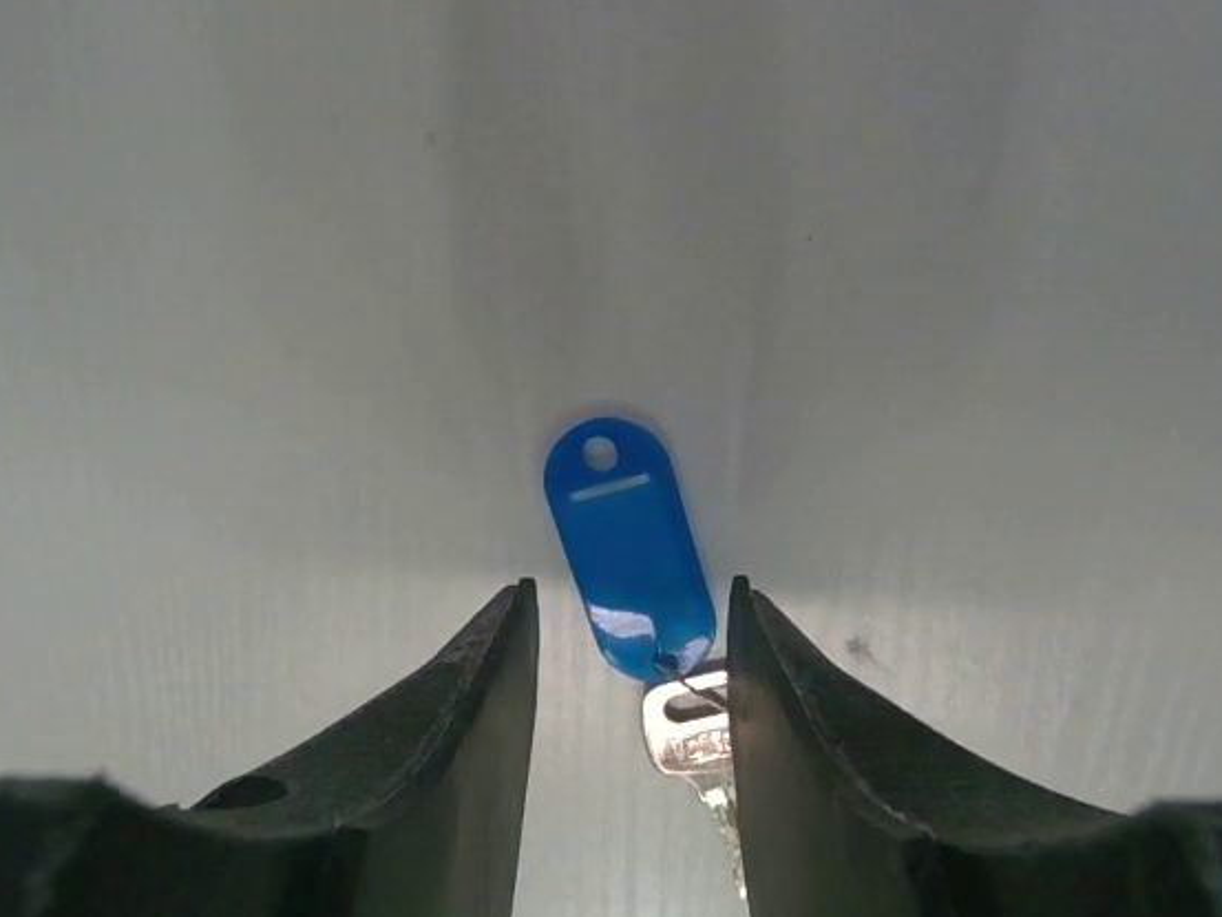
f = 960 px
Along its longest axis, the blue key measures 4.9 cm.
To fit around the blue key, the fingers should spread 2.2 cm.
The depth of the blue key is 16.2 cm.
